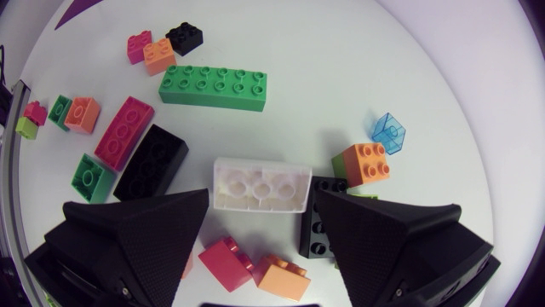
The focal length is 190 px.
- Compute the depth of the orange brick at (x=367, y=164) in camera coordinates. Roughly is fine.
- Estimated at 5 inches.
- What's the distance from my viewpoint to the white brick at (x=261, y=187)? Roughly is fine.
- Maybe 5 inches.
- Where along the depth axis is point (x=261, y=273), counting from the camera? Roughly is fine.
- 4 inches from the camera.
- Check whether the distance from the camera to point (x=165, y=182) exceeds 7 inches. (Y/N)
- N
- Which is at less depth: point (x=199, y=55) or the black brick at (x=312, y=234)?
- That would be the black brick at (x=312, y=234).
